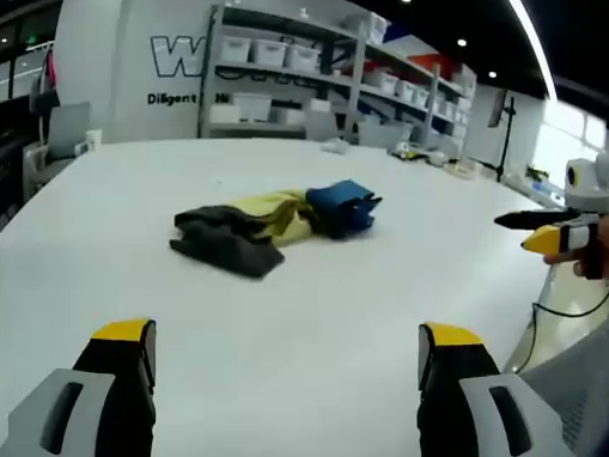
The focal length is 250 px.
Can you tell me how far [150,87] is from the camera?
1.92m

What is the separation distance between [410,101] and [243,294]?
139.61 inches

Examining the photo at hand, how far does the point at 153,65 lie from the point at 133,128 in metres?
0.70

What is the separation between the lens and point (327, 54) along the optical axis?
265.4 centimetres

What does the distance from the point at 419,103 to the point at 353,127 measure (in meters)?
1.22

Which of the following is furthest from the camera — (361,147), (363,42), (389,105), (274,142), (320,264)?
(389,105)

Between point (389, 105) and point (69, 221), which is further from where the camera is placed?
point (389, 105)

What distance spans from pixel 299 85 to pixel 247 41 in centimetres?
108.2

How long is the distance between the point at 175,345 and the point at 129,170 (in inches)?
22.26

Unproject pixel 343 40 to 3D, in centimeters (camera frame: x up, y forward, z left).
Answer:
(211.9, 228.3, -49.4)

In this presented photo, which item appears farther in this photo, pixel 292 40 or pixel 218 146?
pixel 292 40

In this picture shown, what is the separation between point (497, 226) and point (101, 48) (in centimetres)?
296.9

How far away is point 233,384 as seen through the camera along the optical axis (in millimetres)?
169

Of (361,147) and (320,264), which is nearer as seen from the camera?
(320,264)

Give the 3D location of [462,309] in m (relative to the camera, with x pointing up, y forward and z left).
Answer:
(-0.110, 0.281, -0.213)

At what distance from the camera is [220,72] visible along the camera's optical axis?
7.261 ft

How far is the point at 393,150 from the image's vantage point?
135.3cm

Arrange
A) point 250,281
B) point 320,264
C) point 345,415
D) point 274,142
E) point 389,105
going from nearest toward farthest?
point 345,415
point 250,281
point 320,264
point 274,142
point 389,105

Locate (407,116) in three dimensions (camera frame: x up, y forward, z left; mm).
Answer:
(1813, 3674, -1737)

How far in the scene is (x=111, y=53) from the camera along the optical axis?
1370 mm

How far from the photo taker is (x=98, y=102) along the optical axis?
1529mm

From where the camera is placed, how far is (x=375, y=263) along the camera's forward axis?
0.36 metres

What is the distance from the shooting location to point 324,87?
2.86 metres
